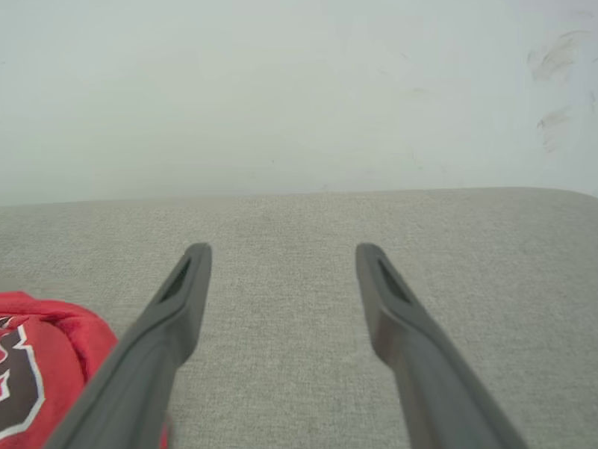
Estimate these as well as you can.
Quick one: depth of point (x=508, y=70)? Depth: 21.7 in.
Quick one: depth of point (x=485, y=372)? Depth: 9.1 in.
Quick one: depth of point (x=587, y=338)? Depth: 10.0 in.
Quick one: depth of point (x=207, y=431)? Depth: 8.0 in.
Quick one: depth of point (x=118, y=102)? Depth: 23.2 in.
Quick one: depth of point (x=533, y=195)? Depth: 17.5 in.
